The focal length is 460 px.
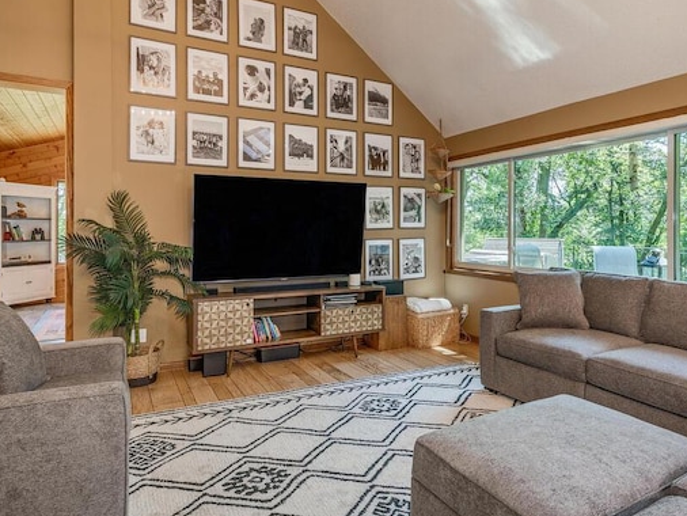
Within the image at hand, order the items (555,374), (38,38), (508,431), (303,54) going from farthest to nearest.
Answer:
(303,54)
(38,38)
(555,374)
(508,431)

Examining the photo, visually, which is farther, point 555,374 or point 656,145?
point 656,145

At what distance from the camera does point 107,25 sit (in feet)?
11.6

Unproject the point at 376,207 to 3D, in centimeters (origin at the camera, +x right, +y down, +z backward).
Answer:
(35, -54, -482)

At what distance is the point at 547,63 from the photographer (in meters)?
3.57

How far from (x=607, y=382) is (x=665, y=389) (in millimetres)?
312

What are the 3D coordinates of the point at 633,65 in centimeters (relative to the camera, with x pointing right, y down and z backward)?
(208, -138, -318)

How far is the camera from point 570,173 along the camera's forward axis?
13.2 ft

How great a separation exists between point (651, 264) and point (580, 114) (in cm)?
132

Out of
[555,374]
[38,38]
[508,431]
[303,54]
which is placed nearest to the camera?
[508,431]

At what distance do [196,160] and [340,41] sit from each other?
1908 mm

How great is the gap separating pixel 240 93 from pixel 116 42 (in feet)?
3.31

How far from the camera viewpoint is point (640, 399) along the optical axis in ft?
7.97

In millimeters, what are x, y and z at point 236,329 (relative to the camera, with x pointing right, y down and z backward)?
(-855, 567, -3813)

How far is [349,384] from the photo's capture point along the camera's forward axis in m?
3.54

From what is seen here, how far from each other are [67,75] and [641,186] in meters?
4.48

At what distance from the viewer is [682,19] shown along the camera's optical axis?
8.90ft

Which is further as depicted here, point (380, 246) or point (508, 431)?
point (380, 246)

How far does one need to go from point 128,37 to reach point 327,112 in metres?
1.79

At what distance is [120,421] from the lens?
1709mm

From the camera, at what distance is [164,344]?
3.90 metres

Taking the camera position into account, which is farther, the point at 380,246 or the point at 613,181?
the point at 380,246

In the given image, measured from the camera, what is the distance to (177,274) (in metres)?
3.70
